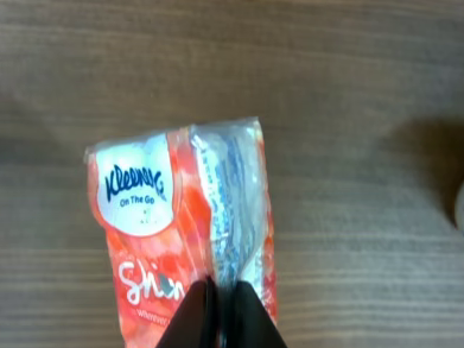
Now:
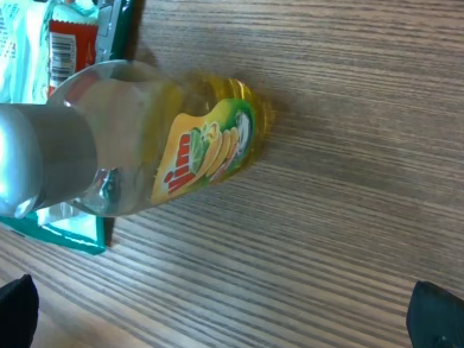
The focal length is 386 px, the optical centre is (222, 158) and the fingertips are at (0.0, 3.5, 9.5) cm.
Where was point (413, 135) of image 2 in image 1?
[56, 100]
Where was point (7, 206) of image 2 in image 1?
out of view
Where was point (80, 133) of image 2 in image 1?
out of view
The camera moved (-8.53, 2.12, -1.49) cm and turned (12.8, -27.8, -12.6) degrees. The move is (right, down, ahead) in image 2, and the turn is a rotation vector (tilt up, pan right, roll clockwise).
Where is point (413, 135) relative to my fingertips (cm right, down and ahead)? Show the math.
In image 1: (56, 100)
Lens distortion: small
Corrected for the turn = (56, 100) rotated by (-12.8, 27.8, 12.6) degrees = (258, 177)
Disparity in x = 258 − 413 = -155 px
Pixels from centre = 258 − 222 = 36 px
Depth = (focal length × move right − pixels from centre × move ahead) ÷ disparity = (386 × (-8.53) − 36 × (-1.49)) ÷ (-155) = (-3292.58 − (-53.64)) ÷ (-155) = -3238.94 ÷ (-155) = 20.9 cm
Right of the camera = (x − centre x) × depth ÷ focal length = (413 − 222) × 20.9 ÷ 386 = 10.3 cm
Down from the camera = (y − centre y) × depth ÷ focal length = (135 − 158) × 20.9 ÷ 386 = -1.2 cm
Offset = (right, down, depth) − fingertips = (10.3, -1.2, 20.9) − (0.0, 3.5, 9.5) = (10.3, -4.7, 11.4) cm
Between the fingers? no
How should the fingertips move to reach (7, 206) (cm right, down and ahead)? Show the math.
In image 1: out of view, so can't triangulate
Estimated depth ≈ 9.9 cm
Right of the camera = (x − centre x) × depth ÷ focal length = (7 − 222) × 9.9 ÷ 386 = -5.5 cm
Down from the camera = (y − centre y) × depth ÷ focal length = (206 − 158) × 9.9 ÷ 386 = 1.2 cm
Offset = (right, down, depth) − fingertips = (-5.5, 1.2, 9.9) − (0.0, 3.5, 9.5) = (-5.5, -2.3, 0.4) cm
Between the fingers? no
